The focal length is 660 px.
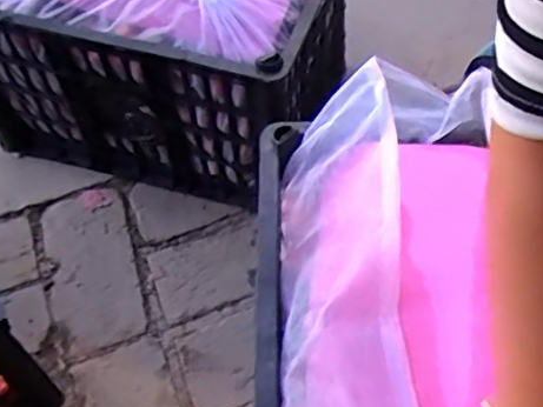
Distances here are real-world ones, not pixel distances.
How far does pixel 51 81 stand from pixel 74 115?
0.207ft

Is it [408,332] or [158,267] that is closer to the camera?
[408,332]

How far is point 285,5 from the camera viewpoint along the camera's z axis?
2.622 ft

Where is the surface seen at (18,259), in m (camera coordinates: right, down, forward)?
(-0.343, 0.074, 0.941)

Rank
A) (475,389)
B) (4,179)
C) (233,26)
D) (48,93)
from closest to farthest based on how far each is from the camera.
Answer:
(475,389) → (233,26) → (48,93) → (4,179)

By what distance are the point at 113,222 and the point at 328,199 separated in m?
0.429

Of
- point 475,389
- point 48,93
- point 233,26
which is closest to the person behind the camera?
point 475,389

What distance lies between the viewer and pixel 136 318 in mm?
883

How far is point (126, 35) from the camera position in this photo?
2.520 feet

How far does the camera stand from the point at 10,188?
1010 millimetres

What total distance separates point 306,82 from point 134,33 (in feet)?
0.777

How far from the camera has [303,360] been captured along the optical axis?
1.732 feet

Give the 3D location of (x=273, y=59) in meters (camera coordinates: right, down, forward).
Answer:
(0.002, -0.160, 0.722)

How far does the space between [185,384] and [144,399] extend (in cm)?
5.0

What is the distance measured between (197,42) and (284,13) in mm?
115

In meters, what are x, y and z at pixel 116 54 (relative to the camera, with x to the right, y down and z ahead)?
(-0.182, -0.175, 0.780)

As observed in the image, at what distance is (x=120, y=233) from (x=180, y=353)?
0.645 feet

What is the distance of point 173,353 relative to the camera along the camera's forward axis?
0.848 metres

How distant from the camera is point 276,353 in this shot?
547 mm

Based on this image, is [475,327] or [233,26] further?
[233,26]

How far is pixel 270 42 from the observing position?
2.579 feet

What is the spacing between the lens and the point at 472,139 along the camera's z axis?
66.0 cm

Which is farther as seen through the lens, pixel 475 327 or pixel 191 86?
pixel 191 86
